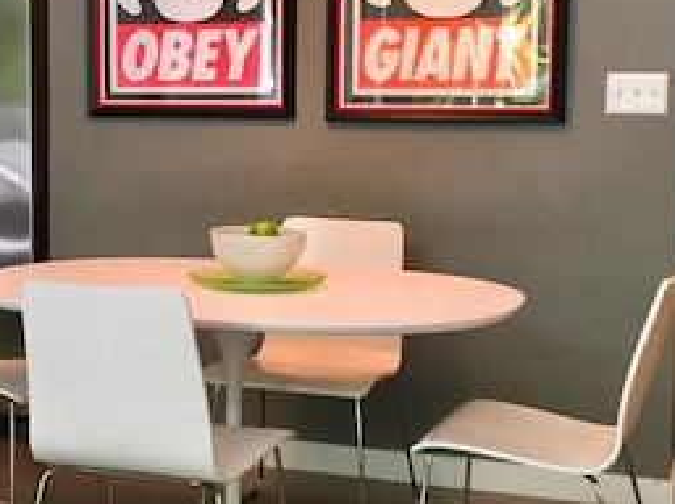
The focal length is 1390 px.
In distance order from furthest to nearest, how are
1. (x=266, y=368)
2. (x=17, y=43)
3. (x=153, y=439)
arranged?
(x=17, y=43)
(x=266, y=368)
(x=153, y=439)

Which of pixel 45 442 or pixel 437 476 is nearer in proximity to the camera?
pixel 45 442

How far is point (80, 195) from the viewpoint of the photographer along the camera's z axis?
15.0 ft

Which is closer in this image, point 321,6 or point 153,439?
point 153,439

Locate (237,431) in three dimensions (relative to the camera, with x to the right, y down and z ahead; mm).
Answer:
(-218, 393, 3044)

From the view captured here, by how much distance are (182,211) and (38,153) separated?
1.81ft

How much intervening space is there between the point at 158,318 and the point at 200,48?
1936 mm

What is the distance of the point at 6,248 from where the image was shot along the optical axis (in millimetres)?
4641

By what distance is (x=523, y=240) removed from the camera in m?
4.21

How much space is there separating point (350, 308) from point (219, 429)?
0.40m

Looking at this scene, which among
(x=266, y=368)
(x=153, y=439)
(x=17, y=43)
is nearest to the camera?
(x=153, y=439)

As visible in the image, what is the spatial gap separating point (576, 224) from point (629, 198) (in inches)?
6.5

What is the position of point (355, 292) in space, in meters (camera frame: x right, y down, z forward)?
(0.04, 0.09, 3.20)

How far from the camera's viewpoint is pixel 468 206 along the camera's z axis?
4243 millimetres

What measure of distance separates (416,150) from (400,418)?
0.82 metres

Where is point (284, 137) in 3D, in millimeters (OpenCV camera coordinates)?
(-166, -357, 4373)

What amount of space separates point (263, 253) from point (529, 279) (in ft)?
4.30

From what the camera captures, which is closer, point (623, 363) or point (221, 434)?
point (221, 434)

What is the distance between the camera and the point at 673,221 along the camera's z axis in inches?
161

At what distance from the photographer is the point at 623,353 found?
4.16 m

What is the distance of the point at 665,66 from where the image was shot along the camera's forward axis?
404 cm

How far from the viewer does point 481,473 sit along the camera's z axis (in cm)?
431

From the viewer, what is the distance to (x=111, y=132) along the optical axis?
178 inches
